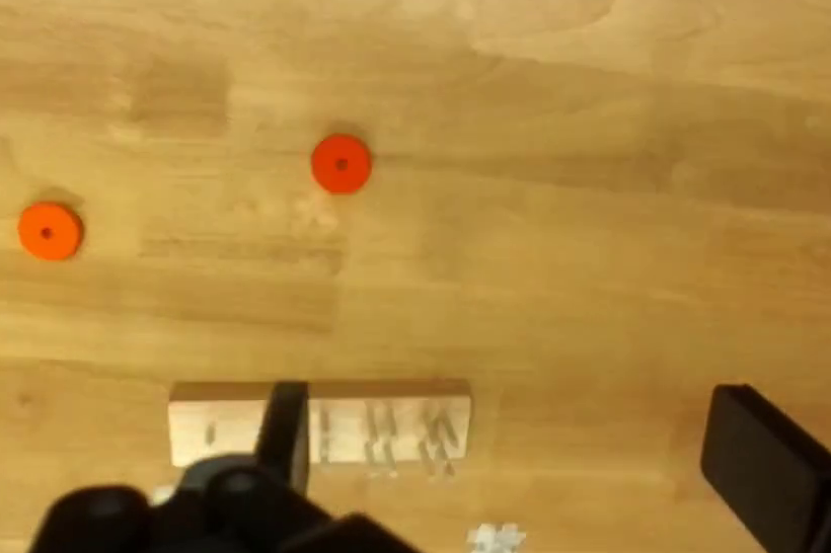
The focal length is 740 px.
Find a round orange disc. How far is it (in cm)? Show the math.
Pixel: (51, 229)
Endpoints: (18, 231), (82, 231)
Size in pixels = 82 − 18 = 64 px
Real size ≈ 3.8 cm
Distance = focal length × real size / size in pixels = 740 × 3.8 / 64 = 43.9 cm
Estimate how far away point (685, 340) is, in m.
0.56
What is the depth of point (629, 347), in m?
0.55
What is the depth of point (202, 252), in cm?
48.3
